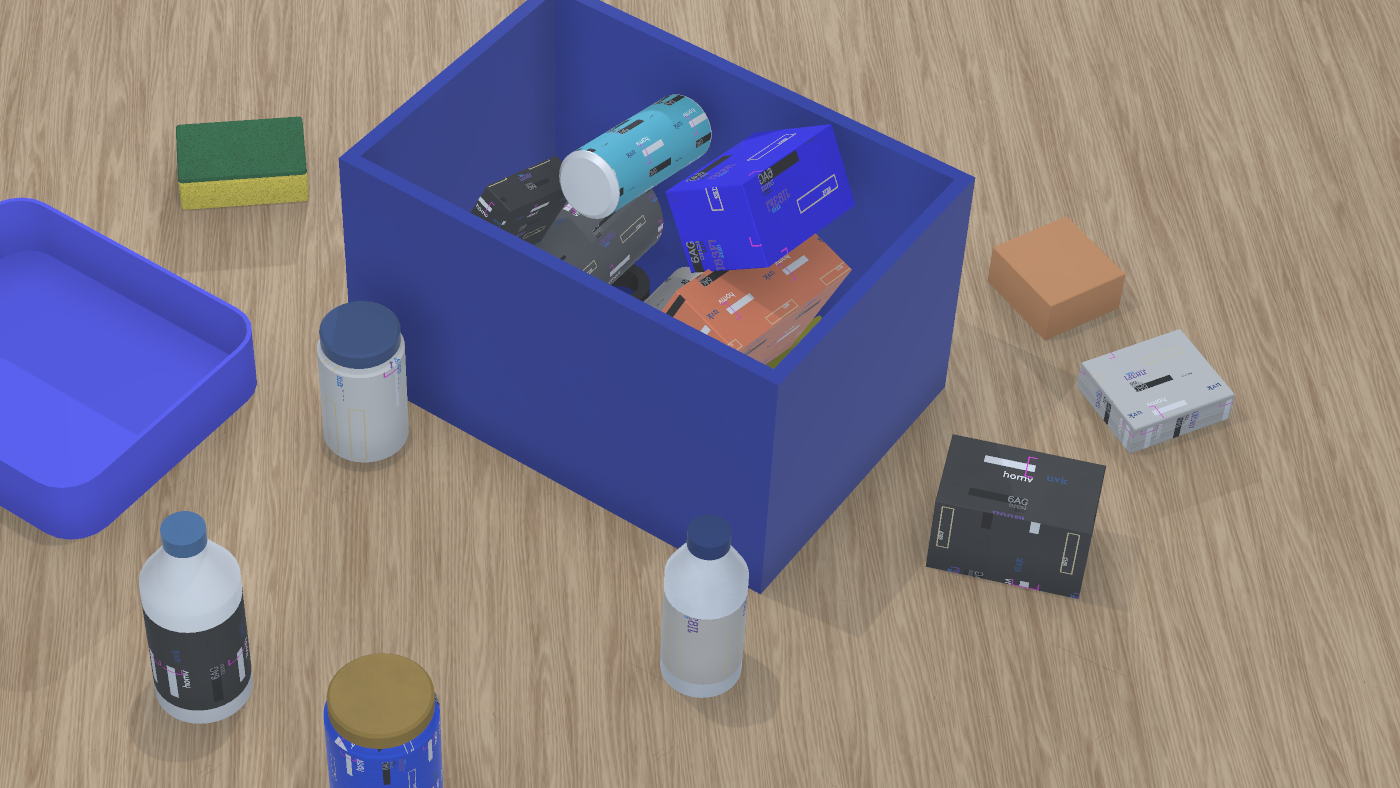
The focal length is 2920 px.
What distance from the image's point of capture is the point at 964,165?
2453 mm

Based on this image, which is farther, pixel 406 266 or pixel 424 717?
pixel 406 266

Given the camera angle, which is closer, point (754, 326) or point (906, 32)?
point (754, 326)

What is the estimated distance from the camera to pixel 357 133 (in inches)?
96.47

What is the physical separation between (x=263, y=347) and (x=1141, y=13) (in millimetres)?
860

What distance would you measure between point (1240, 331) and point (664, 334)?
561 mm

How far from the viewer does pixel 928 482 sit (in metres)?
2.204

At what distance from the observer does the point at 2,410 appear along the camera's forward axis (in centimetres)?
221.3

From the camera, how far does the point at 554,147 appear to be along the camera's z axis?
2.358m

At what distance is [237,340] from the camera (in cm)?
224.3

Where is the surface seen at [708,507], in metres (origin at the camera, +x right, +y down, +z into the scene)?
(0.006, 0.081, 2.094)

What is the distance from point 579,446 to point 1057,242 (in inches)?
17.72

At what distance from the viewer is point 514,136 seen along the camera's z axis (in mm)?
2291

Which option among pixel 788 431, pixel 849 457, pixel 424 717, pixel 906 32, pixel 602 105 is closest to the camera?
pixel 424 717

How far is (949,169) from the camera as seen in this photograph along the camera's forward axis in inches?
83.42

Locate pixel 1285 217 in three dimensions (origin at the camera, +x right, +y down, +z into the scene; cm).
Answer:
(48.7, -14.7, 242.4)

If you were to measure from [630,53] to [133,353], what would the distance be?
44.9cm
